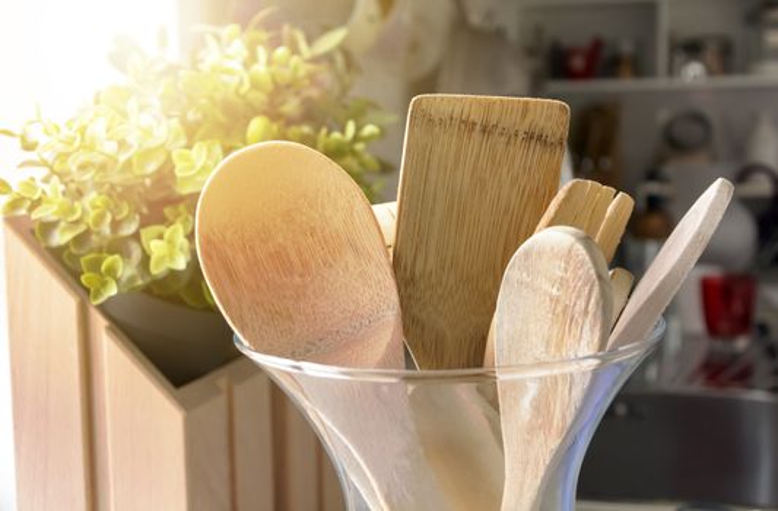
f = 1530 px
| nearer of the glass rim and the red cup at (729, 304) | glass rim |
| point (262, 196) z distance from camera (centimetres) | 58 |
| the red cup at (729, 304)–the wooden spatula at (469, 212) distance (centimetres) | 169 |
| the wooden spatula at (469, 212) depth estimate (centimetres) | 59 |
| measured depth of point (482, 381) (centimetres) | 55 |
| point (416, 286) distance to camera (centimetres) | 59 |
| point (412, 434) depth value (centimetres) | 57 |
